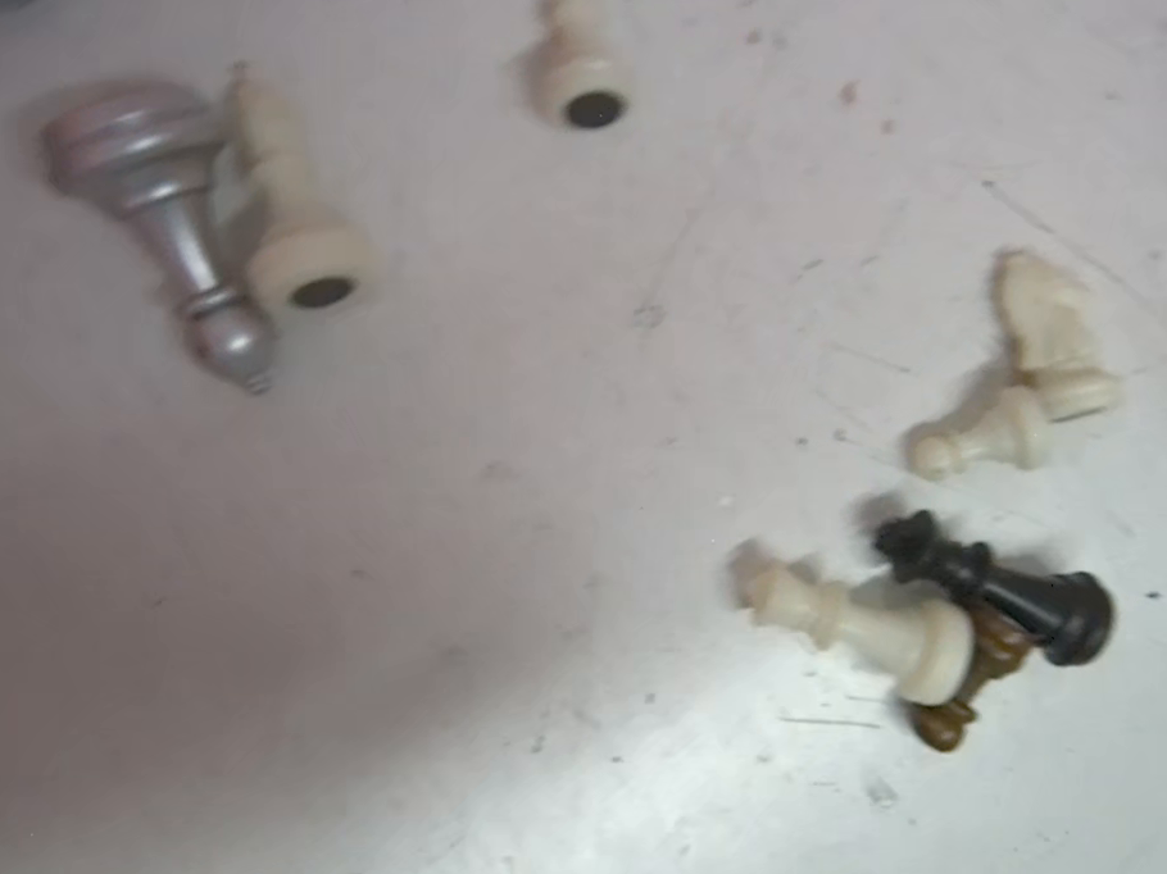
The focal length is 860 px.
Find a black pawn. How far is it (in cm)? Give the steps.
Location: (1054, 606)
Edges: (890, 521), (1107, 638)
Size in pixels = sqrt((1107 - 890)^2 + (638 - 521)^2) = 247 px
Physical size: about 4.5 cm
Depth = focal length * physical size / size in pixels = 860 * 4.5 / 247 = 15.7 cm
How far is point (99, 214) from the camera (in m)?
0.14
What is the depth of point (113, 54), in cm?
13.7
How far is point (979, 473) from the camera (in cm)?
17.3
